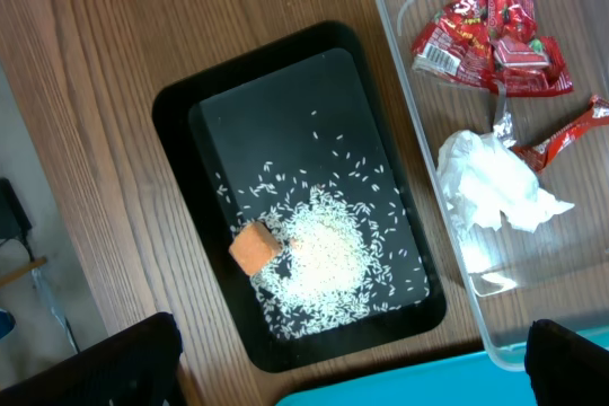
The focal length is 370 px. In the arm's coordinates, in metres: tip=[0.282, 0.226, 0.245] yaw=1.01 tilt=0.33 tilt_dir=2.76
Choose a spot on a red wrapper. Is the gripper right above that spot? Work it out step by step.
Red wrapper: pixel (455, 44)
Where the gripper would land: (369, 206)
Error right in the picture ~ 0.069 m
Error up in the picture ~ 0.138 m
Picture right, in the arm's axes = (cos(yaw), sin(yaw)) = (cos(1.01), sin(1.01)) = (0.532, 0.847)
Picture up, in the arm's axes = (-sin(yaw), cos(yaw)) = (-0.847, 0.532)
Move = error right * picture right + error up * picture up = 0.069 * (0.532, 0.847) + 0.138 * (-0.847, 0.532) = (-0.080, 0.132) m
Goal = tip + move = (0.282, 0.226) + (-0.080, 0.132) = (0.202, 0.358) m
Distance to move = sqrt((-0.080)**2 + 0.132**2) = 0.154 m
Lined up (within 0.02 m)? 0.154 >= 0.02, so no
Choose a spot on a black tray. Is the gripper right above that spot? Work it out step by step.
Black tray: pixel (236, 122)
Where the gripper would land: (369, 206)
Error right in the picture ~ -0.124 m
Error up in the picture ~ 0.076 m
Picture right, in the arm's axes = (cos(yaw), sin(yaw)) = (cos(1.01), sin(1.01)) = (0.532, 0.847)
Picture up, in the arm's axes = (-sin(yaw), cos(yaw)) = (-0.847, 0.532)
Move = error right * picture right + error up * picture up = -0.124 * (0.532, 0.847) + 0.076 * (-0.847, 0.532) = (-0.130, -0.065) m
Goal = tip + move = (0.282, 0.226) + (-0.130, -0.065) = (0.152, 0.161) m
Distance to move = sqrt((-0.130)**2 + (-0.065)**2) = 0.145 m
Lined up (within 0.02 m)? 0.145 >= 0.02, so no
